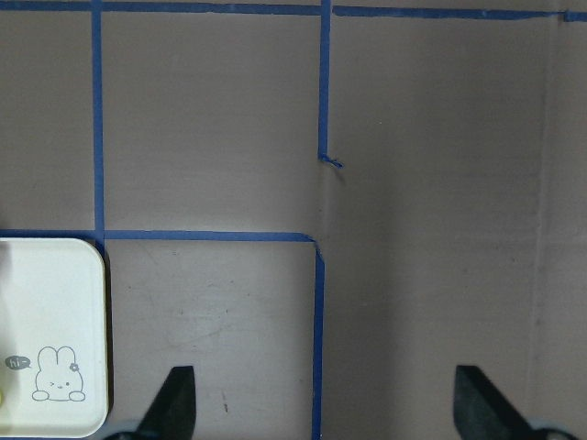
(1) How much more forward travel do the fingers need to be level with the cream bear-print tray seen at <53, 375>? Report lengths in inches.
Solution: 11.7 inches
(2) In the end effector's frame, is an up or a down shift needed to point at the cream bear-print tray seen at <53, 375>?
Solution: down
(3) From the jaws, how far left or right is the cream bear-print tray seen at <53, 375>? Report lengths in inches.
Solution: left 11.1 inches
